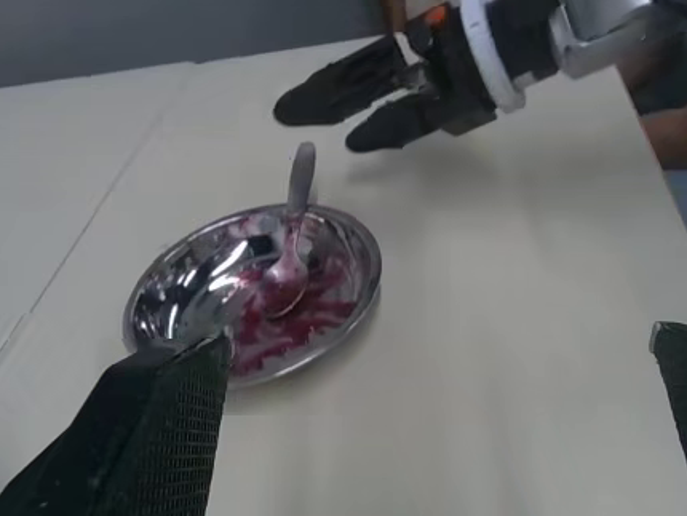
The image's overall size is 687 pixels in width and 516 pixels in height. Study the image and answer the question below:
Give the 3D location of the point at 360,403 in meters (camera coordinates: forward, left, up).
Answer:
(0.297, -0.008, -0.069)

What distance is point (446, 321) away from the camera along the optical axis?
32.1 centimetres

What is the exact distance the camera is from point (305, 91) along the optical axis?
354mm

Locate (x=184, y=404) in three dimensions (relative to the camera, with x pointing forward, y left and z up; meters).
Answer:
(0.083, 0.021, -0.019)

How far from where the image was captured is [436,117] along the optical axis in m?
0.352

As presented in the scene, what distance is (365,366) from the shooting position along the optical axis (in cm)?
31.3

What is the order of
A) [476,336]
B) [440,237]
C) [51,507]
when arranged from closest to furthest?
[51,507] → [476,336] → [440,237]

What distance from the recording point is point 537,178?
39.1 centimetres

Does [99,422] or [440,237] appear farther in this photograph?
[440,237]

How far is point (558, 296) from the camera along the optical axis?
316 mm

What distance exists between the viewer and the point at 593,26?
29.1 cm

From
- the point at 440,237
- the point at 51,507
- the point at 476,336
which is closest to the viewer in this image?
the point at 51,507

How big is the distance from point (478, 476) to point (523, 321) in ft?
0.287

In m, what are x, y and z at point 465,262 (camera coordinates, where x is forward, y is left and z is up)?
(0.350, -0.068, -0.003)

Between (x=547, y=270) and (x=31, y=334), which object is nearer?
(x=547, y=270)

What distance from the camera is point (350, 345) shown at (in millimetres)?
326

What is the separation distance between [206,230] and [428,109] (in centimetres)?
14.8

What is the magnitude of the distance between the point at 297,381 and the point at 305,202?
11.4 cm

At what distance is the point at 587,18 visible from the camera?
29.1 centimetres

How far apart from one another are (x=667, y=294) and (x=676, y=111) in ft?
1.789

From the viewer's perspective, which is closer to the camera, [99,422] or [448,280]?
[99,422]

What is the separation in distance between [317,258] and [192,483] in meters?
0.281

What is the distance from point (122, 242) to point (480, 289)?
0.257 metres
